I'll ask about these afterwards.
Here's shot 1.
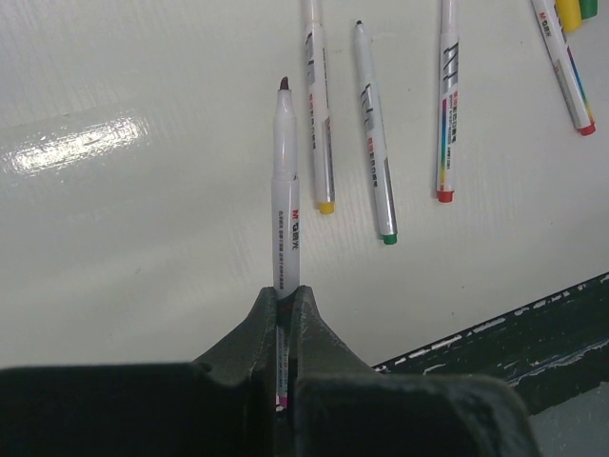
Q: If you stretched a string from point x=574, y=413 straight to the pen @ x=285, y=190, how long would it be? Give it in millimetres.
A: 390 millimetres
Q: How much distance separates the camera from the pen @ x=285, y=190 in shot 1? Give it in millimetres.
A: 122 millimetres
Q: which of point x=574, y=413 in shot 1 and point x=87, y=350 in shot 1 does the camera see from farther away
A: point x=574, y=413 in shot 1
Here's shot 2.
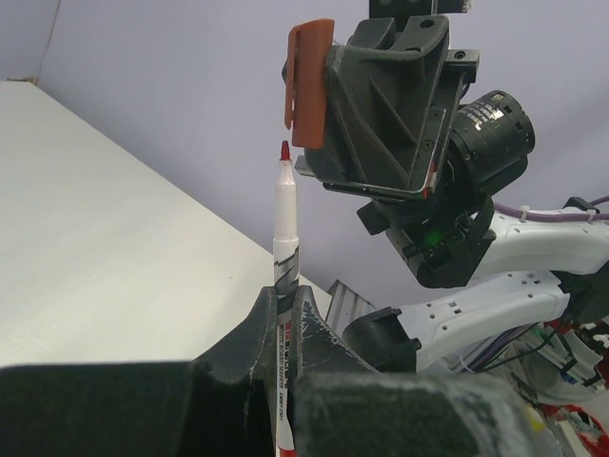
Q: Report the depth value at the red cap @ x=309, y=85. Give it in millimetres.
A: 123 millimetres
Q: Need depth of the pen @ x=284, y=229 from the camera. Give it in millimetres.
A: 121 millimetres
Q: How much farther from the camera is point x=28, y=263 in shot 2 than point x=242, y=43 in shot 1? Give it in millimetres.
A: 211 millimetres
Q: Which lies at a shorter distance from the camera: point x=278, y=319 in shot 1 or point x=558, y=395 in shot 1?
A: point x=278, y=319 in shot 1
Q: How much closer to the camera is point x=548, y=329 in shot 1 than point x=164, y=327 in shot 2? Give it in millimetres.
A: 130 millimetres
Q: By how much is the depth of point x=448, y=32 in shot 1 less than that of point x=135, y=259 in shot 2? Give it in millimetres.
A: 286 millimetres
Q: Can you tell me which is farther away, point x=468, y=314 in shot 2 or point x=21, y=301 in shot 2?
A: point x=468, y=314 in shot 2
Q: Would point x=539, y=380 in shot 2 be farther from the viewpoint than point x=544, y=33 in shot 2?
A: yes
